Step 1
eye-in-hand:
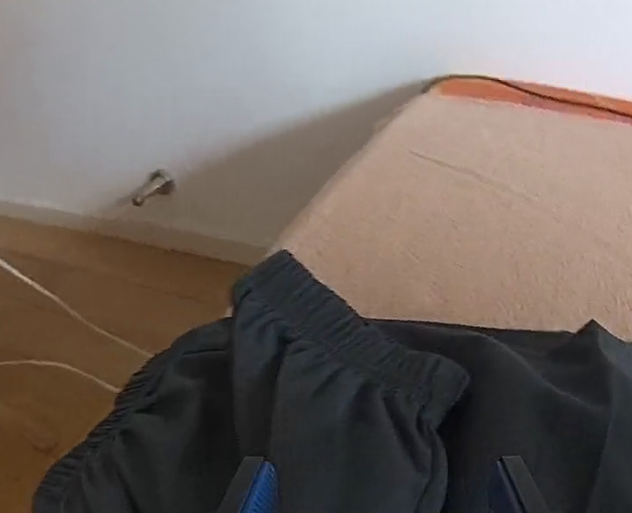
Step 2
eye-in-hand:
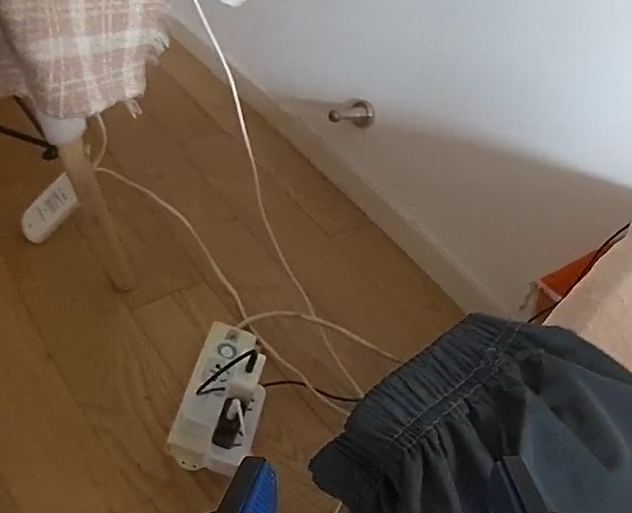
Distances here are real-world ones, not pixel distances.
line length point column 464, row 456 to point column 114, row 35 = 24.6 cm
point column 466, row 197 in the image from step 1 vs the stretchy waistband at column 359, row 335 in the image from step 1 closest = the stretchy waistband at column 359, row 335 in the image from step 1
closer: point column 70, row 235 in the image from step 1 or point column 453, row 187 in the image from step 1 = point column 453, row 187 in the image from step 1
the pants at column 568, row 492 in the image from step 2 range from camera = 15.5 cm
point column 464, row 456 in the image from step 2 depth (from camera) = 15.8 cm
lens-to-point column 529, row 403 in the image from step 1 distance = 17.2 cm
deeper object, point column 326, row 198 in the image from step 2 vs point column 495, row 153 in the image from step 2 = point column 326, row 198 in the image from step 2
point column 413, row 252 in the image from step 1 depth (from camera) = 27.9 cm
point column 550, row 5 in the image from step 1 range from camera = 46.1 cm
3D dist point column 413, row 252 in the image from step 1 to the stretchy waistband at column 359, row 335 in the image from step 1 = 8.7 cm
